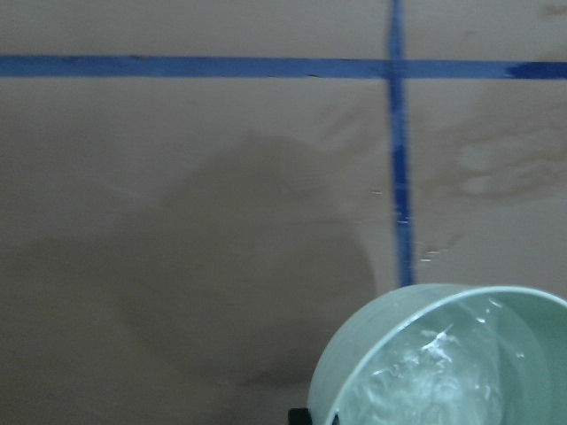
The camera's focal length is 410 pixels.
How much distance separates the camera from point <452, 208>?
The depth is 238 millimeters.
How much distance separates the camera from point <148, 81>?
The depth is 199 millimeters.
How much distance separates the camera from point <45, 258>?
The depth is 197 millimeters.
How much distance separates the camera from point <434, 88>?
The depth is 229 millimeters.
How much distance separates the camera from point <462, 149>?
The depth is 236 millimeters.
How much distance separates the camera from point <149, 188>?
The depth is 203 millimeters.
